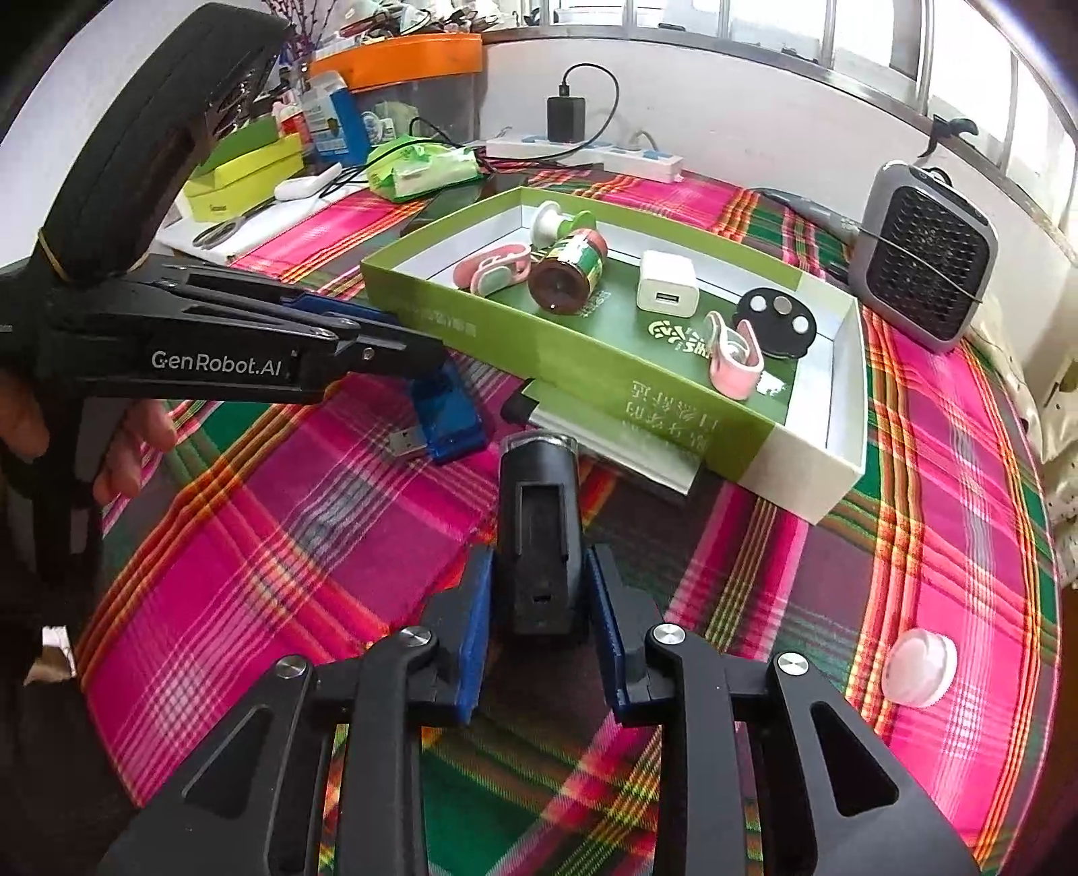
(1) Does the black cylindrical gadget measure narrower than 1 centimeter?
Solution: No.
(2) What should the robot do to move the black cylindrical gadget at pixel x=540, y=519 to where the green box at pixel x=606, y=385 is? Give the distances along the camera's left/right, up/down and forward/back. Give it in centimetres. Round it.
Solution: Right: 2 centimeters, then up: 4 centimeters, then forward: 4 centimeters.
